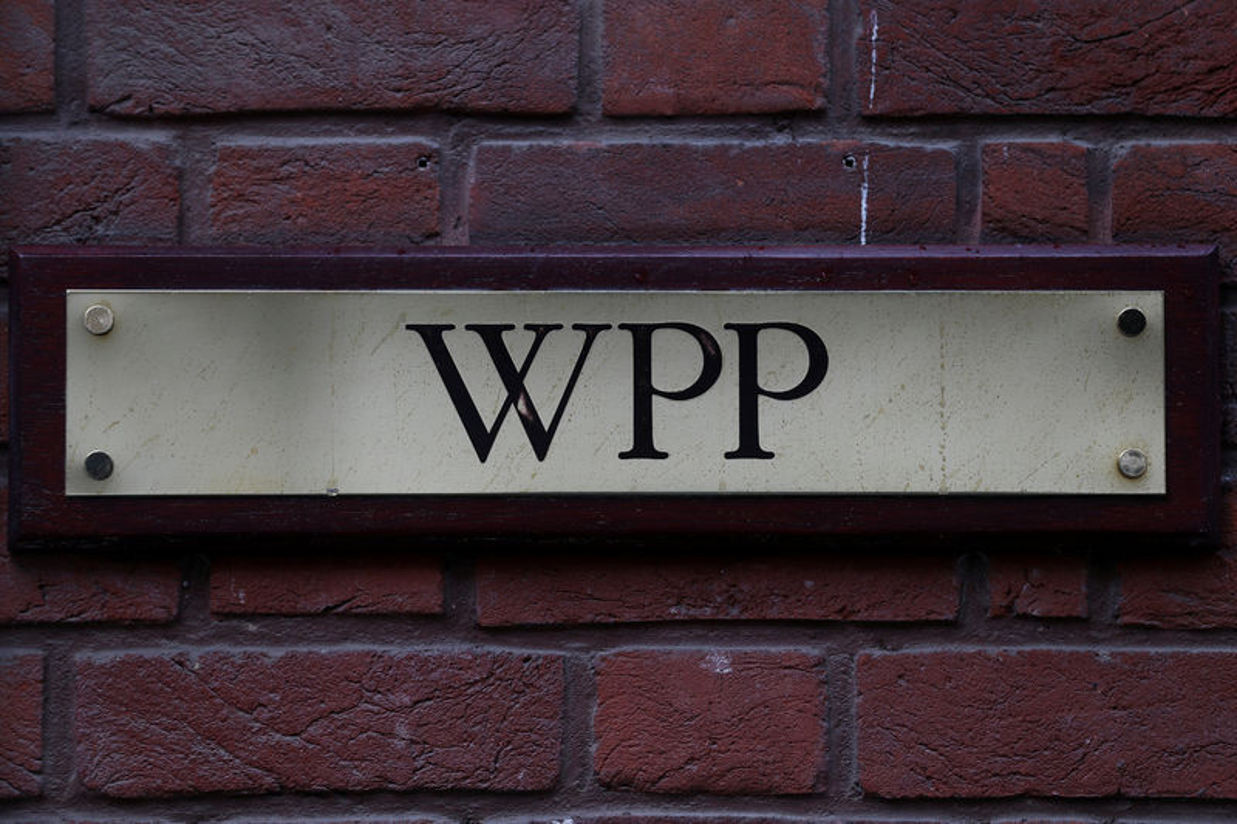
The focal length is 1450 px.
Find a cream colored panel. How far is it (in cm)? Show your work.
Location: (413, 430)
Endpoints: (73, 399), (1163, 399)
Span in the image = 1163 - 73 = 1090 px
True span ≈ 47.2 cm
Depth = focal length * true span / span in the image = 1450 * 47.2 / 1090 = 62.8 cm
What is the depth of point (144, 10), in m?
0.650
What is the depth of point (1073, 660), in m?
0.645
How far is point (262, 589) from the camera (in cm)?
64.8
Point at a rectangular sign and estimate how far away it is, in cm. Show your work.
Location: (613, 394)
Endpoints: (19, 394), (1216, 394)
Span in the image = 1216 - 19 = 1197 px
True span ≈ 51.9 cm
Depth = focal length * true span / span in the image = 1450 * 51.9 / 1197 = 62.9 cm
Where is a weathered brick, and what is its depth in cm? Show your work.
Location: (317, 724)
Endpoints: (76, 724), (558, 719)
Span in the image = sqrt((558 - 76)^2 + (724 - 719)^2) = 482 px
True span ≈ 21.5 cm
Depth = focal length * true span / span in the image = 1450 * 21.5 / 482 = 64.7 cm
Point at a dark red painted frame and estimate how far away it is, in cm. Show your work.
Location: (622, 515)
Endpoints: (19, 404), (1216, 394)
Span in the image = sqrt((1216 - 19)^2 + (404 - 394)^2) = 1197 px
True span ≈ 52.2 cm
Depth = focal length * true span / span in the image = 1450 * 52.2 / 1197 = 63.2 cm
